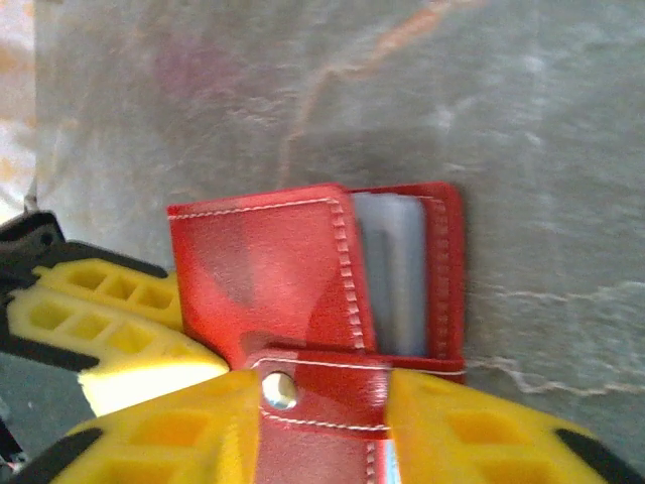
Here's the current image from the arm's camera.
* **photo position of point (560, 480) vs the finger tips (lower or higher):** lower
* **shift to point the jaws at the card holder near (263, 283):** left by 0.02 m, up by 0.02 m
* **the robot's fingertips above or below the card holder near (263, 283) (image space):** below
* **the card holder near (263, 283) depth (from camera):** 0.10 m
